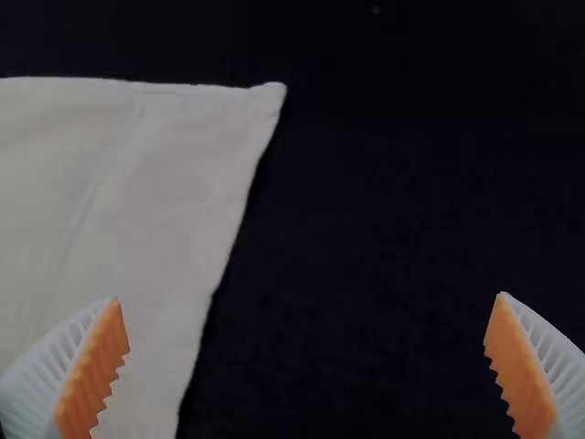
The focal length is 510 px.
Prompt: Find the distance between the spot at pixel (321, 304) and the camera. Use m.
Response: Roughly 0.218m from the viewpoint.

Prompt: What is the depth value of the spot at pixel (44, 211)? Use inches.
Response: The spot at pixel (44, 211) sits about 9.7in away.

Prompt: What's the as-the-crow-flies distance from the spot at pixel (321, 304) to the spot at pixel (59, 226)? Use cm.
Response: Roughly 14.3cm.

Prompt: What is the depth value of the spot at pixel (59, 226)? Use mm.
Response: The spot at pixel (59, 226) sits about 241mm away.

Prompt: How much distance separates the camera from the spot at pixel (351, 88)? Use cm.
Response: Close to 27.8cm.

